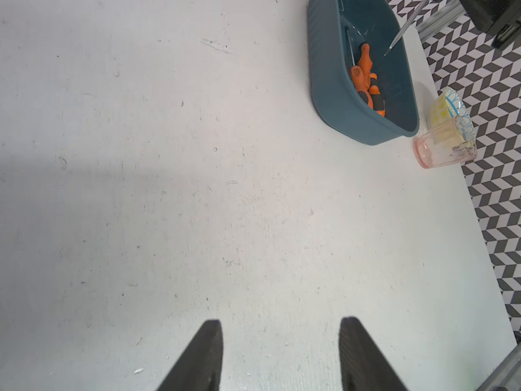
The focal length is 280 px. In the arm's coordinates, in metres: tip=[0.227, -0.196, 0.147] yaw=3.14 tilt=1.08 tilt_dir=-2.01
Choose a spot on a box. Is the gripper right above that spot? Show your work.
Box: at (335, 89)
Going straight down, the gripper lands at: (141, 314)
Error right in the image ~ 0.164 m
Error up in the image ~ 0.215 m
Image right, in the arm's axes = (cos(yaw), sin(yaw)) = (cos(3.14), sin(3.14)) = (-1.000, 0.002)
Image up, in the arm's axes = (-sin(yaw), cos(yaw)) = (-0.002, -1.000)
Move = error right * image right + error up * image up = 0.164 * (-1.000, 0.002) + 0.215 * (-0.002, -1.000) = (-0.164, -0.215) m
Target = tip + move = (0.227, -0.196) + (-0.164, -0.215) = (0.063, -0.411) m
Distance to move = sqrt((-0.164)**2 + (-0.215)**2) = 0.270 m
Lined up (within 0.02 m)? 0.270 >= 0.02, so no
